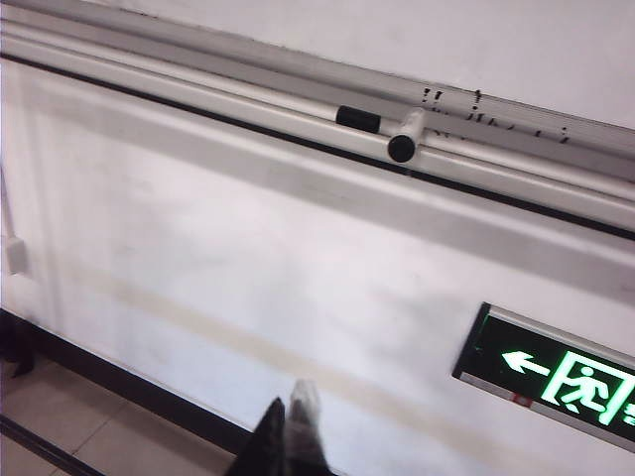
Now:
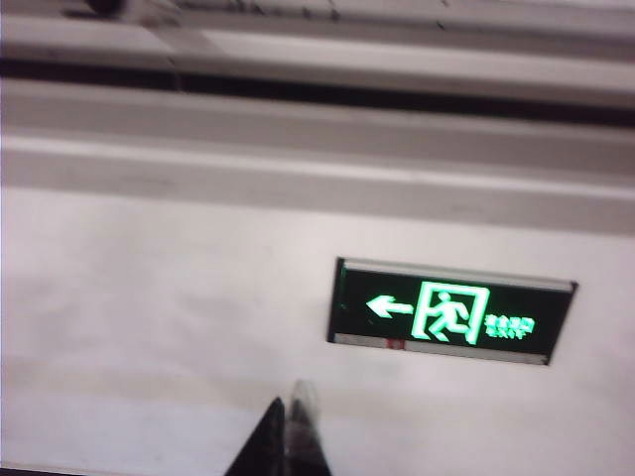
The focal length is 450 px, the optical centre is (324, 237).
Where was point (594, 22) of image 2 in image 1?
out of view
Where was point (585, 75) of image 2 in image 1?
out of view
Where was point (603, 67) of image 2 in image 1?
out of view
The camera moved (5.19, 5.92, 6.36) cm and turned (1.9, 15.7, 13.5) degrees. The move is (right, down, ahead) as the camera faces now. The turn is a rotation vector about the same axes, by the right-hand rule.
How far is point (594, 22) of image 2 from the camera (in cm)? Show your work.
In image 1: out of view, so can't triangulate
Estimated depth ≈ 28.7 cm
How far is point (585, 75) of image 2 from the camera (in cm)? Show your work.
In image 1: out of view, so can't triangulate
Estimated depth ≈ 27.0 cm
